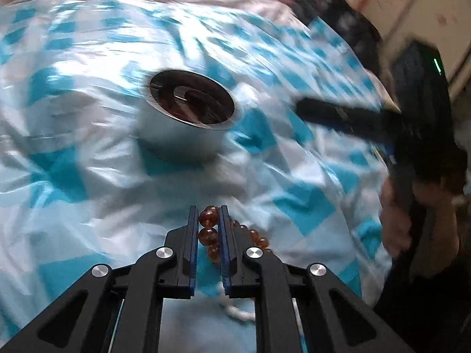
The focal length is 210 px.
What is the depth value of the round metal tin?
I'd say 6.4 in.

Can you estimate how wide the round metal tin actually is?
Around 2.9 in, I'd say.

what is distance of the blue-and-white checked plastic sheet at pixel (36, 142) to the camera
About 5.7 in.

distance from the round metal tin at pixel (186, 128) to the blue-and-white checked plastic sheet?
Somewhere around 5.5 in.

